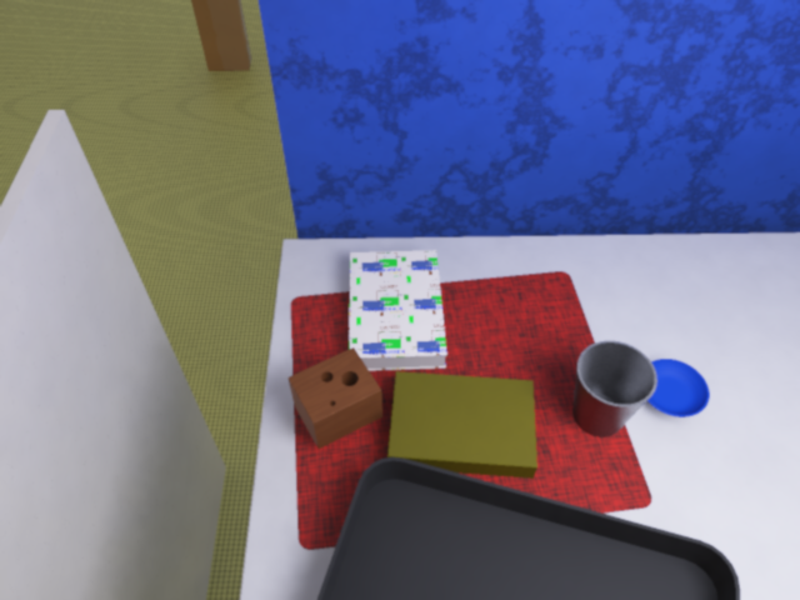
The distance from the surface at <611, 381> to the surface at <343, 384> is 341 mm.
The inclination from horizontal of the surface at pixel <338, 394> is 1 deg.
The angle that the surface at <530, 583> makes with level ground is 0 deg.
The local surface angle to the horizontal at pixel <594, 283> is 0 deg.
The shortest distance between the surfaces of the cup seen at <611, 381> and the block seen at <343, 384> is 233 mm.
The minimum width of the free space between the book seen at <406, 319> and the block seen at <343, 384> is 7 mm.
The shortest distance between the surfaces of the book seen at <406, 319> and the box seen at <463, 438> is 23 mm.
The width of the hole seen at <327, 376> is 15 mm.
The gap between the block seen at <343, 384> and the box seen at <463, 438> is 13 mm.
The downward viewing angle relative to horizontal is 51 deg.
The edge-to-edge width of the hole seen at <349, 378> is 22 mm.
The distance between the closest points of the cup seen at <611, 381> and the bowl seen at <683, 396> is 26 mm.
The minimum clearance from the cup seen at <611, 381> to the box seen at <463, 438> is 49 mm.
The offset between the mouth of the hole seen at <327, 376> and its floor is 15 mm.
